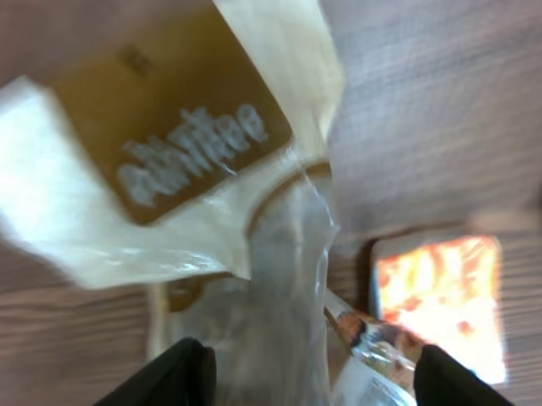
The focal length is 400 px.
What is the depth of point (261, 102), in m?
0.158
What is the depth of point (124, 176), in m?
0.165
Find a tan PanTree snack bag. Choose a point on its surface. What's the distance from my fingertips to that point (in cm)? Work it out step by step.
Where the fingertips would meet: pixel (307, 361), depth ≈ 9.5 cm
Tan PanTree snack bag: pixel (118, 163), depth ≈ 16.4 cm
Forward = object depth − fingertip depth = 16.4 − 9.5 = 6.9 cm
Right of the fingertips ≈ -7.9 cm
Down from the fingertips ≈ -5.8 cm
Distance = √(forward² + right² + down²) = √(6.9² + (-7.9)² + (-5.8)²) = 12.0 cm
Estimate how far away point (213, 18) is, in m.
0.155
